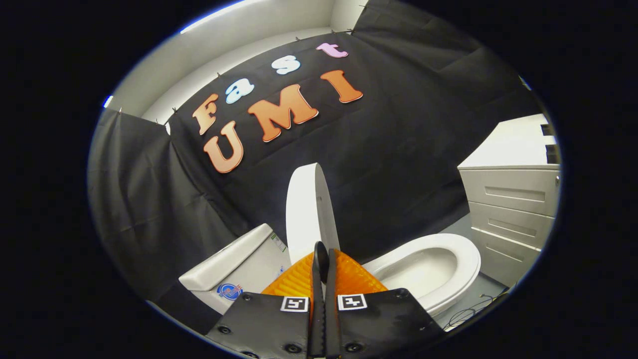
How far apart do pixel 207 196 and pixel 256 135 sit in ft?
2.369

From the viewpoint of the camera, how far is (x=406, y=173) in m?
1.036

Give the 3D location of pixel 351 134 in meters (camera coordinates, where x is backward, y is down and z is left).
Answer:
(-1.017, -0.386, -0.174)

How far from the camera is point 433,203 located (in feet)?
3.447

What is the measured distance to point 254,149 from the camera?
3.443ft

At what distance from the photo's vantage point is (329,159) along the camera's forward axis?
3.411ft

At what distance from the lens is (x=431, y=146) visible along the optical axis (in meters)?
1.000

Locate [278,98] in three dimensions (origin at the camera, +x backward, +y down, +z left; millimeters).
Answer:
(-1000, -735, 338)

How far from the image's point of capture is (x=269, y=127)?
1.022 m

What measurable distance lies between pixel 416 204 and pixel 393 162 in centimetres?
40.4

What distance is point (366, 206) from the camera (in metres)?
1.073

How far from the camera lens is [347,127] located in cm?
101.2

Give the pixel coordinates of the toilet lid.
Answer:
(307, 210)

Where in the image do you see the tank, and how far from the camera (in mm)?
(234, 267), 319 mm

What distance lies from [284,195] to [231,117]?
32.80 inches

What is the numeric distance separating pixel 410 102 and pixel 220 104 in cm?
154.3
